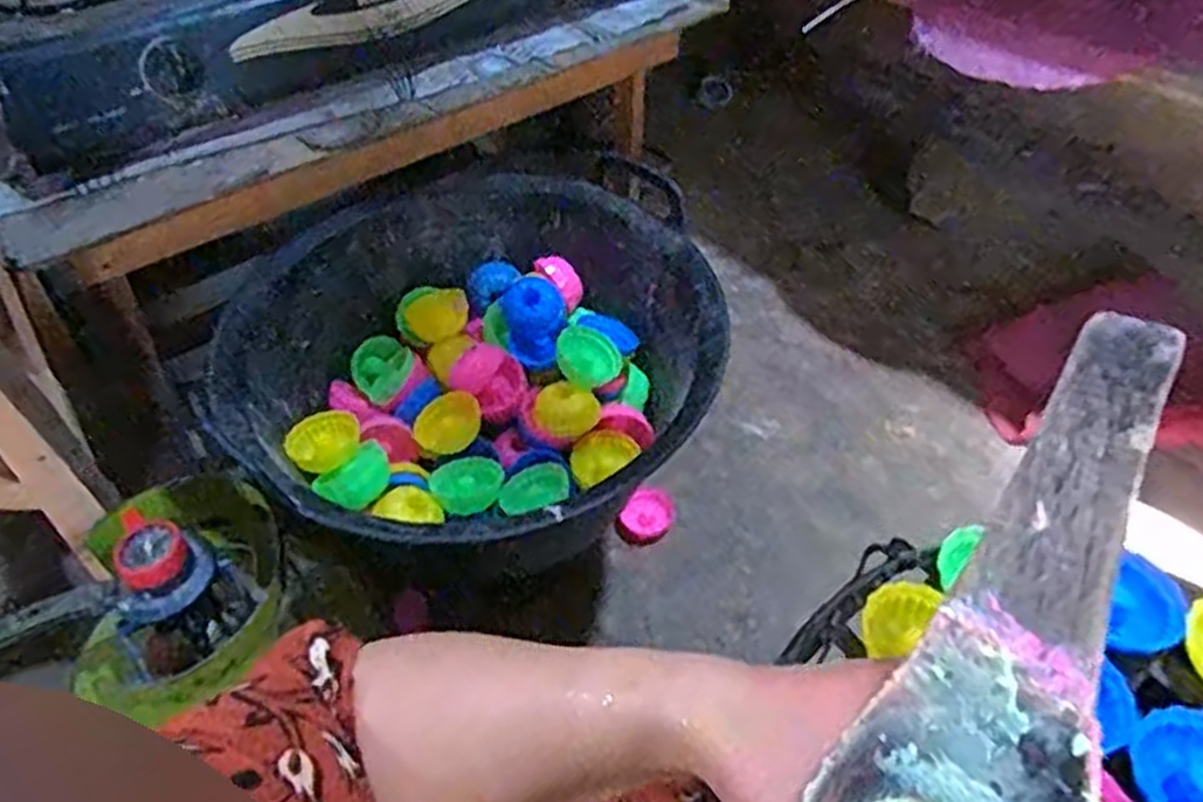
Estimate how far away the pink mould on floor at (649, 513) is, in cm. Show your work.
Opposite edges: (616, 517), (676, 516)
Actual size: about 6.9 cm
Apparent size = sqrt((676 - 616)^2 + (517 - 516)^2) = 60 px
Focal length: about 840 px
Distance from the camera = focal length * actual size / apparent size = 840 * 6.9 / 60 = 96.6 cm
